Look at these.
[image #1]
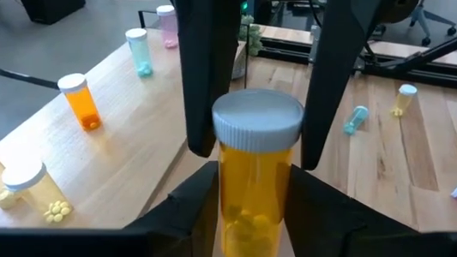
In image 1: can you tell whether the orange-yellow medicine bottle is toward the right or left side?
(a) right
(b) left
(b)
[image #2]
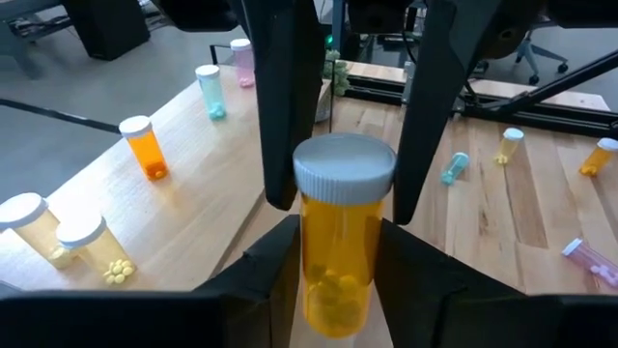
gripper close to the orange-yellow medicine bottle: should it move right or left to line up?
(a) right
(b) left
(b)
